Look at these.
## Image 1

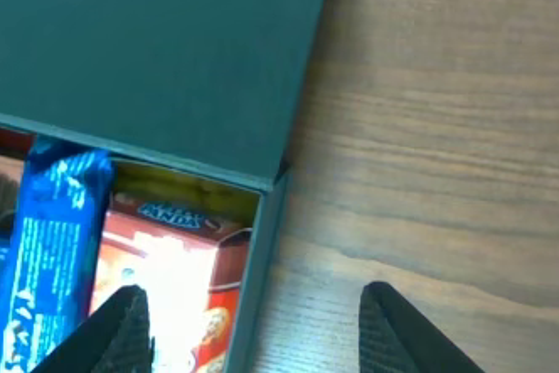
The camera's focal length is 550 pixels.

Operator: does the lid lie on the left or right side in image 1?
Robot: left
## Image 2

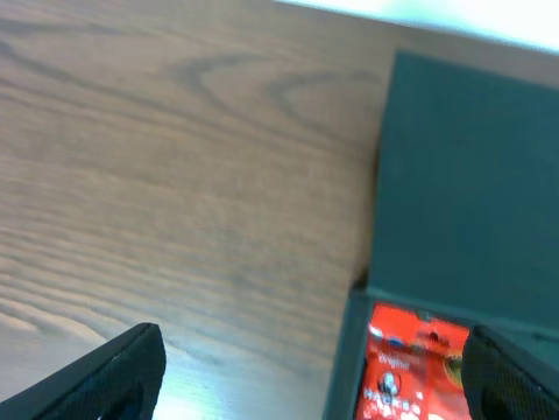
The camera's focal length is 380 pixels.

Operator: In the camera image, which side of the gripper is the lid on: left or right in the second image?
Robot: right
